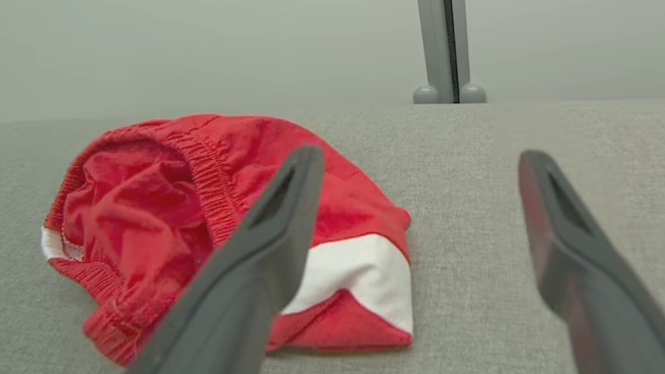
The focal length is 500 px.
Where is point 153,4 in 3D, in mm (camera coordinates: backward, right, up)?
(-797, -272, 282)

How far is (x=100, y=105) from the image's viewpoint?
3.154ft

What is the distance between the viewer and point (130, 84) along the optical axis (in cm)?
91.2

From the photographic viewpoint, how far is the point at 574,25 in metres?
0.61

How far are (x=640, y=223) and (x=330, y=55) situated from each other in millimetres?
565

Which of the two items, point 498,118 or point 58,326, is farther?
point 498,118

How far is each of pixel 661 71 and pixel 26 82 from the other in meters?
1.07

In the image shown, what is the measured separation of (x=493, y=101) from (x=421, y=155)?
0.40m

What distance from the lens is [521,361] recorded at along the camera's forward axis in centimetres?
21.9

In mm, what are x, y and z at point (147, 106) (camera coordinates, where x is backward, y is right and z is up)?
(-922, -315, 143)

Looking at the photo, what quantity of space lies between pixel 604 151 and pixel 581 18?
0.36m

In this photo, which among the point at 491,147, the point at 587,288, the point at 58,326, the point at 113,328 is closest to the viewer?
the point at 587,288

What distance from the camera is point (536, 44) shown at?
2.099 feet

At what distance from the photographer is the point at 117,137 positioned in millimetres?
300

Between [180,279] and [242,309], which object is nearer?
[242,309]

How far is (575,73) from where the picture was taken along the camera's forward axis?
0.65m

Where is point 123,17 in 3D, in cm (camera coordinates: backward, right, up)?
(-83.3, -32.7, 27.0)

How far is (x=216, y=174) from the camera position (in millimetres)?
283

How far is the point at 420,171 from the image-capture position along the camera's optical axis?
350mm

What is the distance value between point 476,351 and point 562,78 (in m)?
0.55

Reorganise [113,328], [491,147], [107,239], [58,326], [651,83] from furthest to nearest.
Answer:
[651,83], [491,147], [58,326], [107,239], [113,328]

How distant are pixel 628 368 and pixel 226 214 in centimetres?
23.1

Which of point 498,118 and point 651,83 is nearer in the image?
point 498,118
